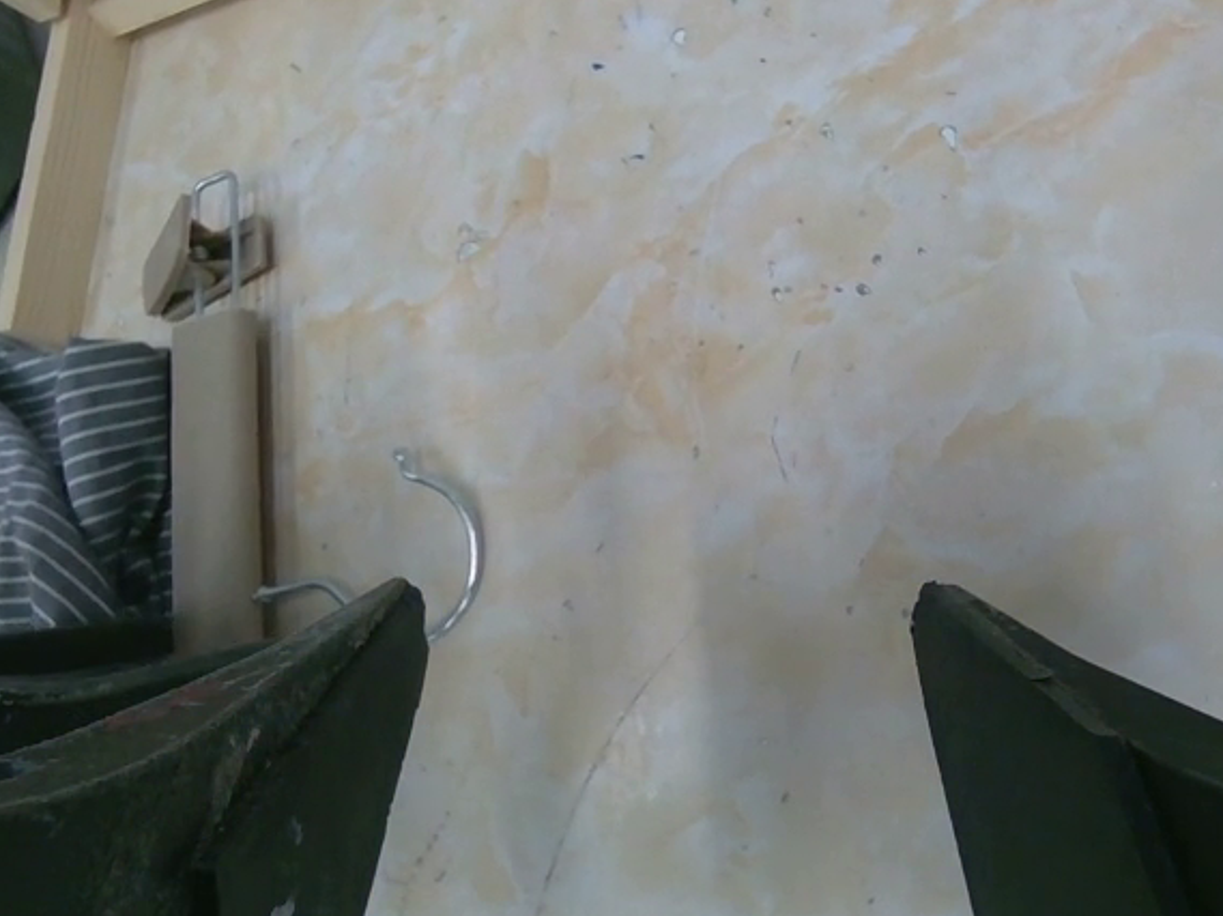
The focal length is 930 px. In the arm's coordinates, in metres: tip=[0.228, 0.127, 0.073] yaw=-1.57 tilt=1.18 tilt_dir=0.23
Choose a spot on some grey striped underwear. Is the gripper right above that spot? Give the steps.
Grey striped underwear: at (13, 448)
Where the gripper would land: (817, 635)
Offset right in the image ≈ -0.270 m
Offset up in the image ≈ 0.068 m
Image right, in the arm's axes = (cos(yaw), sin(yaw)) = (cos(-1.57), sin(-1.57)) = (0.001, -1.000)
Image up, in the arm's axes = (-sin(yaw), cos(yaw)) = (1.000, 0.001)
Move = offset right × image right + offset up × image up = -0.270 × (0.001, -1.000) + 0.068 × (1.000, 0.001) = (0.068, 0.270) m
New position = tip + move = (0.228, 0.127) + (0.068, 0.270) = (0.296, 0.397) m
Length of the move = √(0.068² + 0.270²) = 0.278 m
Lined up (within 0.02 m)? 0.278 ≥ 0.02, so no
